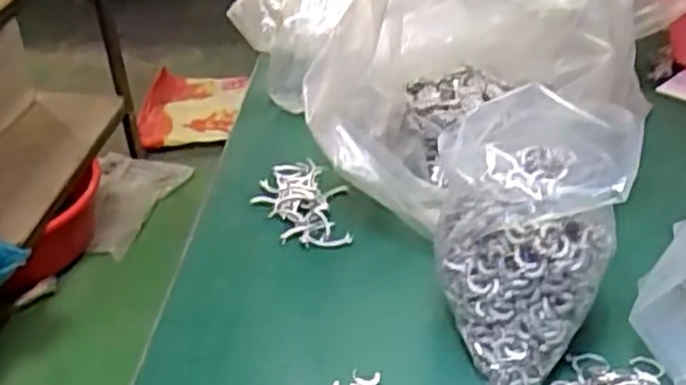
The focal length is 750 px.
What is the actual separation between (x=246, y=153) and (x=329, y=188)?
83 millimetres

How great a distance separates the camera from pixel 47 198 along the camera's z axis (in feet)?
5.137

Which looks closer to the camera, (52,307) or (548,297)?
(548,297)

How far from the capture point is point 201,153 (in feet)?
6.247

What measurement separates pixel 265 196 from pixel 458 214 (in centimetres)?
17.1

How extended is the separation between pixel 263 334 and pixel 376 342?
0.067m

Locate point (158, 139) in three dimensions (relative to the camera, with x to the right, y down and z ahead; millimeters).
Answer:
(-484, -138, 1969)

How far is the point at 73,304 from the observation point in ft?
4.924

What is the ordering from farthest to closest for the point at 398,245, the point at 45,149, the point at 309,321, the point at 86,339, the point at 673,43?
the point at 45,149 → the point at 86,339 → the point at 673,43 → the point at 398,245 → the point at 309,321

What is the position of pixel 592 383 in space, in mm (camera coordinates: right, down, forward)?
(130, 99, 392)

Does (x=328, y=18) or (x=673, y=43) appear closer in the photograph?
(x=328, y=18)

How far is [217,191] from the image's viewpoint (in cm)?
54.8

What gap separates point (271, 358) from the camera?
0.418 metres

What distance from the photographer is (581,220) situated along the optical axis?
0.397 meters

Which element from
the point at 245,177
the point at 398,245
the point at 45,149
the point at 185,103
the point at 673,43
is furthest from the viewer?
the point at 185,103

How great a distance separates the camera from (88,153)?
1.694 m

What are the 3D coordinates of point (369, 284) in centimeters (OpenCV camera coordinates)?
(1.6, 5.8, 46.9)

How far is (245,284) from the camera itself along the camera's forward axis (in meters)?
0.475

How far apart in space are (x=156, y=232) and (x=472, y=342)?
1.333m

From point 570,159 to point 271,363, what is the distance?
196 millimetres

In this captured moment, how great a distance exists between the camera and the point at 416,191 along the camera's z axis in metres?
0.507

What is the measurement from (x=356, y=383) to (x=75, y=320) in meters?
1.196

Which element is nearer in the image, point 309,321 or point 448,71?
point 309,321
